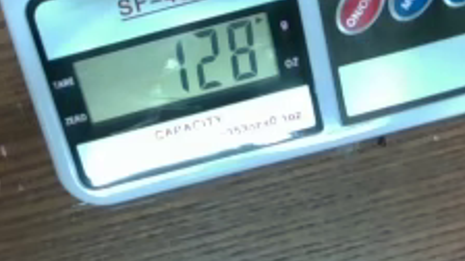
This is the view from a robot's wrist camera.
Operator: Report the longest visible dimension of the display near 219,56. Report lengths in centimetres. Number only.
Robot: 5.2
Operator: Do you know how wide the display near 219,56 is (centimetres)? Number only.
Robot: 1.7
